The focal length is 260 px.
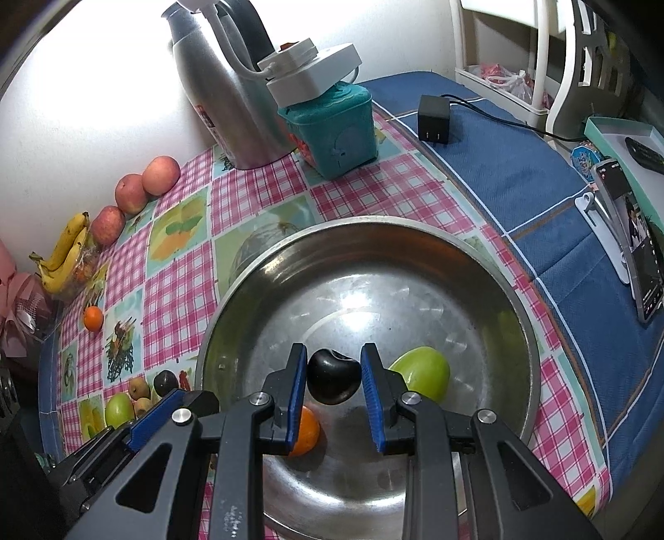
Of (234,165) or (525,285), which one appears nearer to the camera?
(525,285)

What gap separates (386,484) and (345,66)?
35.8cm

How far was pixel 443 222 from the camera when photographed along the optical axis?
8.00 inches

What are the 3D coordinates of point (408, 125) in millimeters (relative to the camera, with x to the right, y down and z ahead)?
(102, -210, 274)

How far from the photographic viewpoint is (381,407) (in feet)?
0.252

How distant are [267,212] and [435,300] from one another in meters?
0.190

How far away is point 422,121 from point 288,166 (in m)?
0.170

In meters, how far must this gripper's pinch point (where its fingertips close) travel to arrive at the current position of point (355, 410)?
0.061

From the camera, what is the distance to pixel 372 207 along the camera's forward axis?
0.228 m

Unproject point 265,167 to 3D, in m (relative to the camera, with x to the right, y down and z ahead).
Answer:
(-0.086, -0.157, 0.304)

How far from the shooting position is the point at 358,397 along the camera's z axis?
0.541 ft

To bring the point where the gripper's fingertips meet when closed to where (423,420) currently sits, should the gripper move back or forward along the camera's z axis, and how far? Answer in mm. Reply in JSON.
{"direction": "back", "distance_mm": 62}

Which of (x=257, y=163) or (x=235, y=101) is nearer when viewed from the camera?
(x=235, y=101)

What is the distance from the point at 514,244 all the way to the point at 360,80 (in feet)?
1.369

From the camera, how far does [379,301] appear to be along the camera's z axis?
0.190 metres

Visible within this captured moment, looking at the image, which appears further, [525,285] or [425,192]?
[425,192]

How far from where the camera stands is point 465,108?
27.0 cm

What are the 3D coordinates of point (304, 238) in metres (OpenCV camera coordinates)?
(-0.020, -0.036, 0.191)

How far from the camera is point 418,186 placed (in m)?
0.227

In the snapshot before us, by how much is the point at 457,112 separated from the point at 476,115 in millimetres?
29

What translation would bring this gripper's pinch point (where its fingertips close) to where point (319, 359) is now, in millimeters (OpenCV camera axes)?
(-7, -1, -10)

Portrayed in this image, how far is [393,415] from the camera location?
0.243 feet

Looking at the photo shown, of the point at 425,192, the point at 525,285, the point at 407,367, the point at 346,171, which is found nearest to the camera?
the point at 407,367

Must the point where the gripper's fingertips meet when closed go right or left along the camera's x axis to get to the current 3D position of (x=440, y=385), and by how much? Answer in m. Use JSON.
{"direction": "right", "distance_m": 0.059}

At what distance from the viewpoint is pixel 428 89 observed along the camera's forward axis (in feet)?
1.028

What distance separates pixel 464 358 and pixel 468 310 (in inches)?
1.34

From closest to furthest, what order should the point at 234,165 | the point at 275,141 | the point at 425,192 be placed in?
the point at 425,192
the point at 275,141
the point at 234,165
